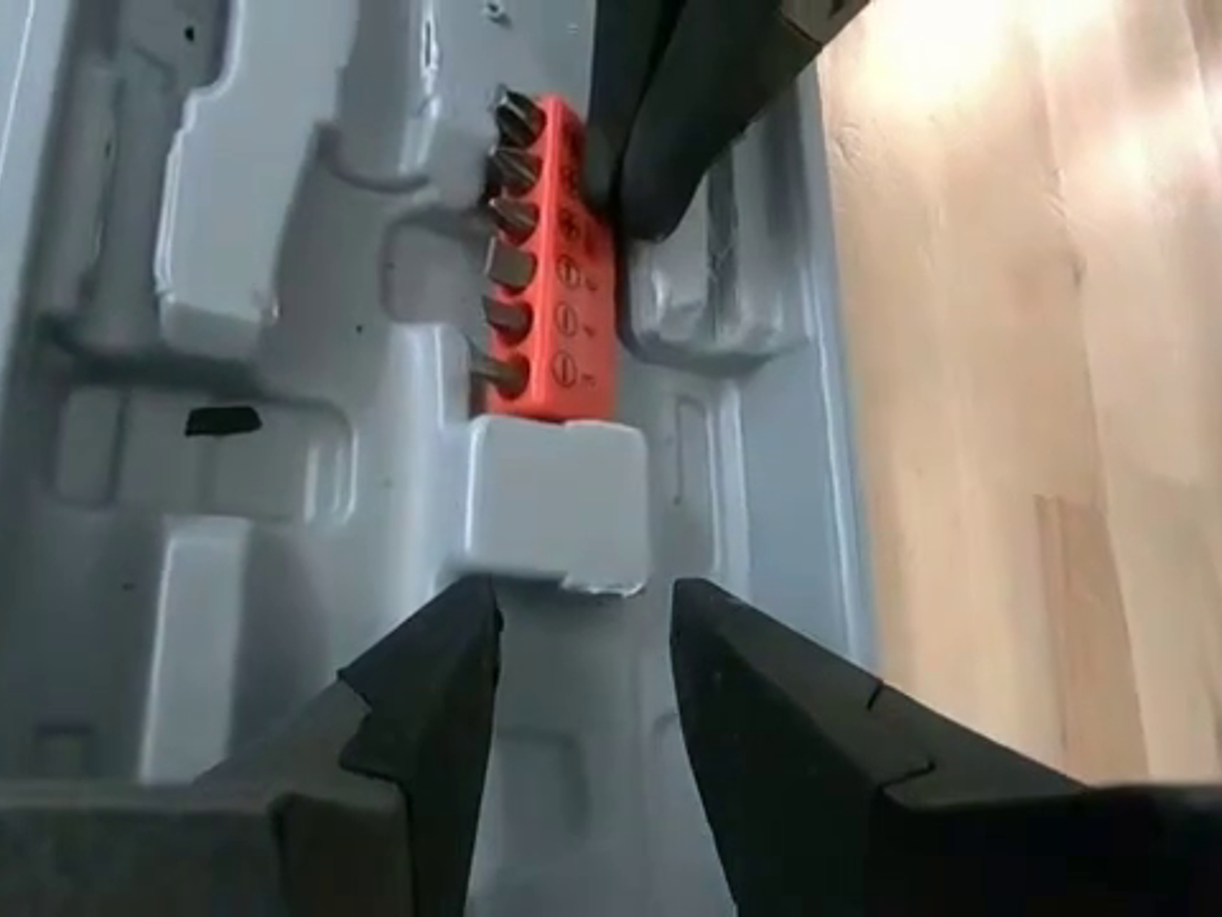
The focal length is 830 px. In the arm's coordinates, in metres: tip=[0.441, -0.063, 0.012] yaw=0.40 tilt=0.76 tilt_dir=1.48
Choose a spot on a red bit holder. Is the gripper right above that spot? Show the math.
Red bit holder: at (558, 281)
Where the gripper would land: (540, 619)
Gap right in the image: about -0.002 m
Gap up in the image: about 0.049 m
Image right, in the arm's axes = (cos(yaw), sin(yaw)) = (cos(0.40), sin(0.40)) = (0.921, 0.389)
Image up, in the arm's axes = (-sin(yaw), cos(yaw)) = (-0.389, 0.921)
Move = gap right * image right + gap up * image up = -0.002 * (0.921, 0.389) + 0.049 * (-0.389, 0.921) = (-0.021, 0.044) m
Target = tip + move = (0.441, -0.063) + (-0.021, 0.044) = (0.420, -0.019) m
Distance to move = sqrt((-0.021)^2 + 0.044^2) = 0.049 m
Lined up (within 0.02 m)? 0.049 >= 0.02, so no
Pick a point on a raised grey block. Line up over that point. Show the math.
Raised grey block: at (556, 497)
Where the gripper would land: (540, 619)
Gap right in the image: about -0.003 m
Gap up in the image: about 0.015 m
Image right, in the arm's axes = (cos(yaw), sin(yaw)) = (cos(0.40), sin(0.40)) = (0.921, 0.389)
Image up, in the arm's axes = (-sin(yaw), cos(yaw)) = (-0.389, 0.921)
Move = gap right * image right + gap up * image up = -0.003 * (0.921, 0.389) + 0.015 * (-0.389, 0.921) = (-0.009, 0.013) m
Target = tip + move = (0.441, -0.063) + (-0.009, 0.013) = (0.432, -0.050) m
Distance to move = sqrt((-0.009)^2 + 0.013^2) = 0.016 m
Lined up before the move (within 0.02 m)? 0.016 < 0.02, so yes
